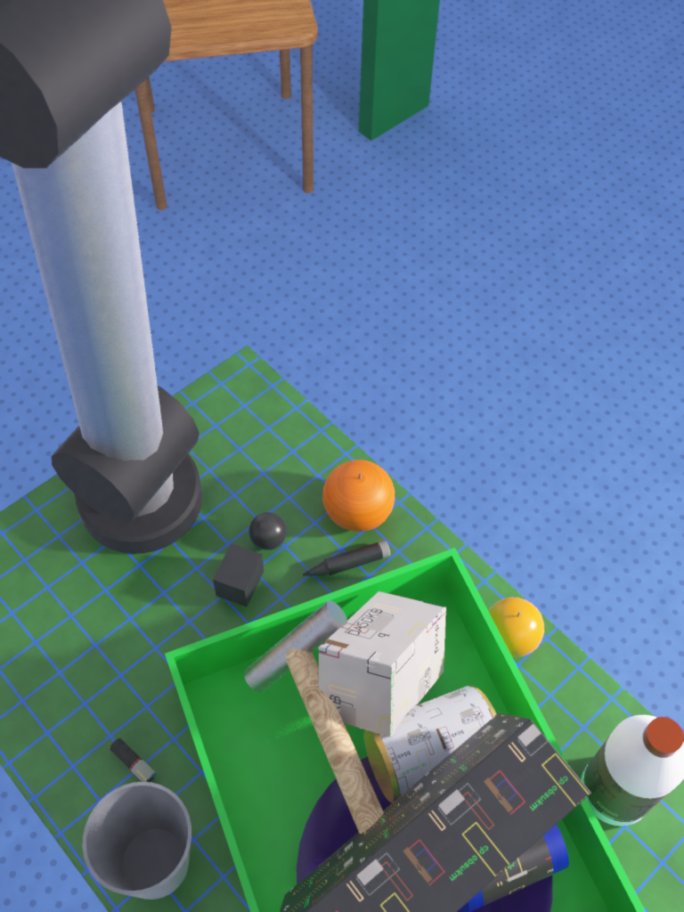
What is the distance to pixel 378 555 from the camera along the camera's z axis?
1.077 meters

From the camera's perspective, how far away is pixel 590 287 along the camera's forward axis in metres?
2.481

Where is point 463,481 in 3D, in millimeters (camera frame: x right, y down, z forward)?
(259, 54, 2174)

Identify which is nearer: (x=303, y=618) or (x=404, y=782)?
(x=404, y=782)

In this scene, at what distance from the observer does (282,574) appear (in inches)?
42.48

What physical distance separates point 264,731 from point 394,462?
4.109ft

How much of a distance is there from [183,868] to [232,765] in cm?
12.4

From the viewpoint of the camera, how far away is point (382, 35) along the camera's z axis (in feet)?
8.187

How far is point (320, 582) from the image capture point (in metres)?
1.075

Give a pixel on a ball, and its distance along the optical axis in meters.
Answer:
[267, 531], 1.064 meters

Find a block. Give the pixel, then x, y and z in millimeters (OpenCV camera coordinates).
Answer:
(239, 574), at (-104, 121, 1035)

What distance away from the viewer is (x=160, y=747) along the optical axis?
0.977 m

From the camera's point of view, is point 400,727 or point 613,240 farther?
point 613,240

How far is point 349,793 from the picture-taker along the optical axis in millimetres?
851

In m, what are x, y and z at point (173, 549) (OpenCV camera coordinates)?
(-0.181, 0.100, 1.094)

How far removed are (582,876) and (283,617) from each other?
1.173 ft

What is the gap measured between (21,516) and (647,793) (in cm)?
69.4

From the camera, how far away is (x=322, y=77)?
2899mm

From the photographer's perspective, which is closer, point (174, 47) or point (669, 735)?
point (669, 735)
